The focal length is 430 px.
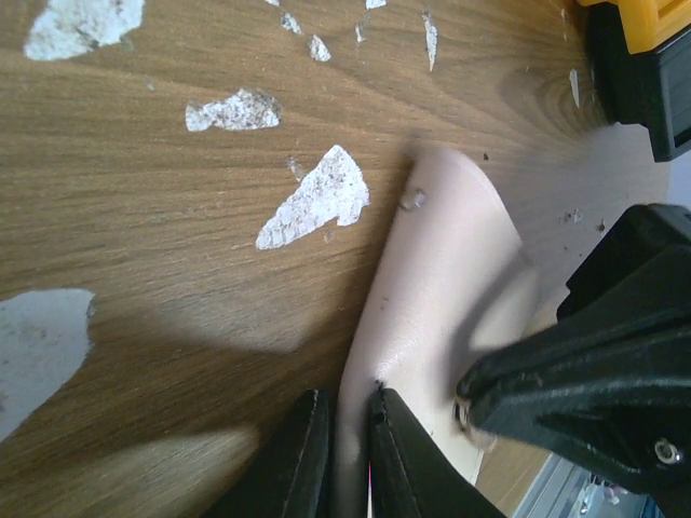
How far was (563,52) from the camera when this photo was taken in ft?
0.637

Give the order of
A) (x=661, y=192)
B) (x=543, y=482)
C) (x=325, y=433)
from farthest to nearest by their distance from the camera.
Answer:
(x=661, y=192) → (x=543, y=482) → (x=325, y=433)

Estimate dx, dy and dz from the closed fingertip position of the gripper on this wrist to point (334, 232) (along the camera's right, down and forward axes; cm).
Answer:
(-0.3, -4.1, 0.2)

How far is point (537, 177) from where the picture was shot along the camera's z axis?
0.187 meters

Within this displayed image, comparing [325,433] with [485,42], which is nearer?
[325,433]

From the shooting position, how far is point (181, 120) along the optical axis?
0.068 m

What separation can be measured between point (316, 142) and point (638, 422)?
0.403ft

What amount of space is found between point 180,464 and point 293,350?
0.030 m

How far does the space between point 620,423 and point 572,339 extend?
4.9cm

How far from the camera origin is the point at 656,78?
20.4 cm

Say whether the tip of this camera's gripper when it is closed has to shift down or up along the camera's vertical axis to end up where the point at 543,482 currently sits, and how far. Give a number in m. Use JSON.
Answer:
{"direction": "down", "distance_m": 0.097}

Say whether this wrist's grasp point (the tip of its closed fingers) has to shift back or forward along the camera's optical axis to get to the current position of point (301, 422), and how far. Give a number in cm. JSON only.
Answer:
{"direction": "back", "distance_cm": 2.0}

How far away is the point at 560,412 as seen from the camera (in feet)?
0.388

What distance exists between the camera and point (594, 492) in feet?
1.138

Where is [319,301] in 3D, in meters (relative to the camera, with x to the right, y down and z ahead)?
(-0.006, 0.009, 0.096)

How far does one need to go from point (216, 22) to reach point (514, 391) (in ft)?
0.317

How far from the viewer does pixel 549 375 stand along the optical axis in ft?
0.323

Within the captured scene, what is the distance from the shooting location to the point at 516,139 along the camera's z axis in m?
0.166

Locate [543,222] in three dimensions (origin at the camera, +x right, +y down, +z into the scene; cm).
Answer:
(9.5, -1.9, 20.0)

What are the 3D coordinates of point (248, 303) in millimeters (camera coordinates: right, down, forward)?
(-18, 8, 82)

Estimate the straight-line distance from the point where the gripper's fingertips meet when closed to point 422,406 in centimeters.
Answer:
2.4

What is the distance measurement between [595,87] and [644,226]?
0.141m

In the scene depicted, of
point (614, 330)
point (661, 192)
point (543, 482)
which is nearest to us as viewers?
point (614, 330)

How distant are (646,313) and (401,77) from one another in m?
0.087

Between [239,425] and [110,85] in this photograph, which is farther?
[239,425]

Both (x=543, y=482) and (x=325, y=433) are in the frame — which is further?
(x=543, y=482)

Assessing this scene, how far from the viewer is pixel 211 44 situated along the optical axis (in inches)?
2.78
